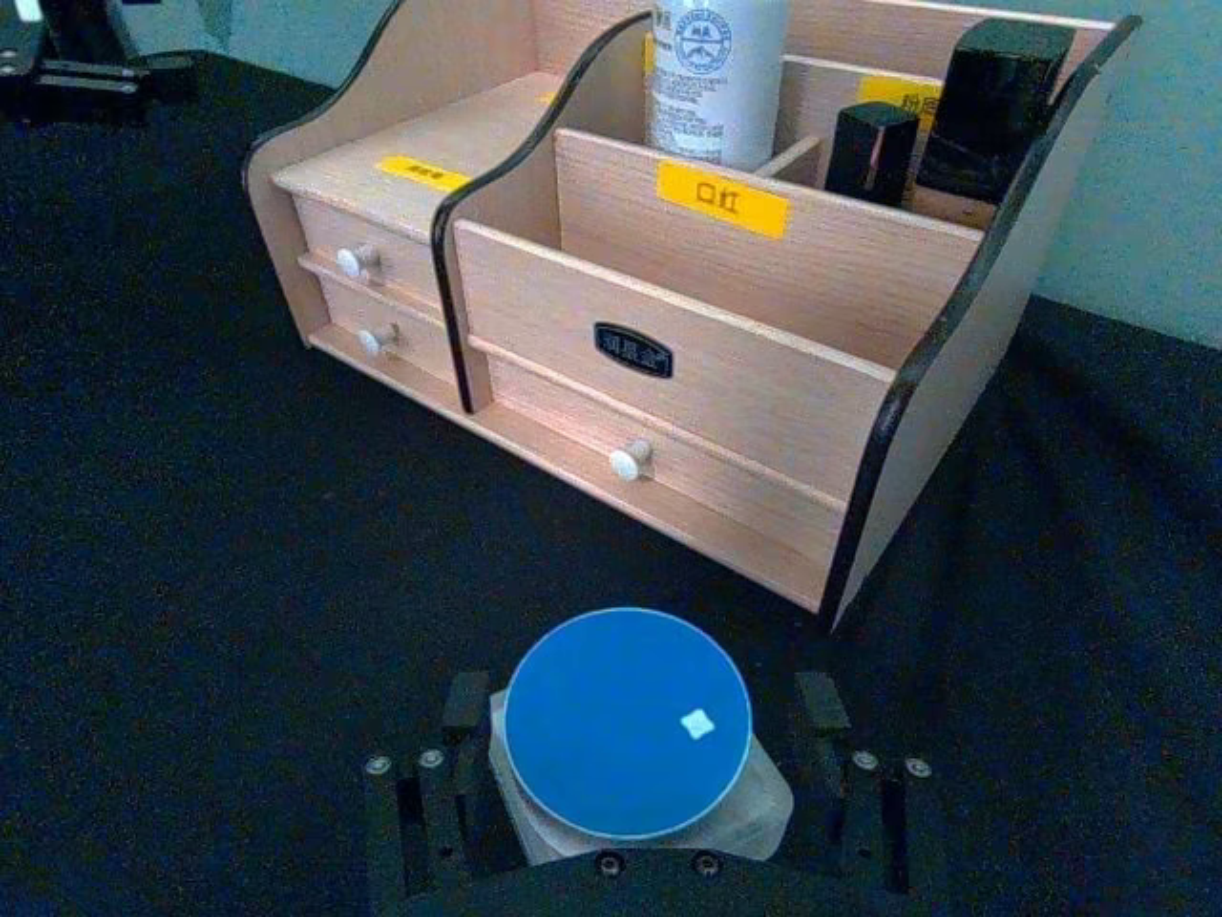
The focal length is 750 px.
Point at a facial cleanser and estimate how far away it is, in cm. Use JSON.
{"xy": [716, 65], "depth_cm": 23.9}
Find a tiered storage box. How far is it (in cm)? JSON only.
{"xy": [726, 365], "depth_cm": 21.9}
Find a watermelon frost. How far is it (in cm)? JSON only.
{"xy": [629, 723], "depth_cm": 15.9}
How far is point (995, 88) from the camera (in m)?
0.207
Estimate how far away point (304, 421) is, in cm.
32.6
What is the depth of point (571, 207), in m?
0.299
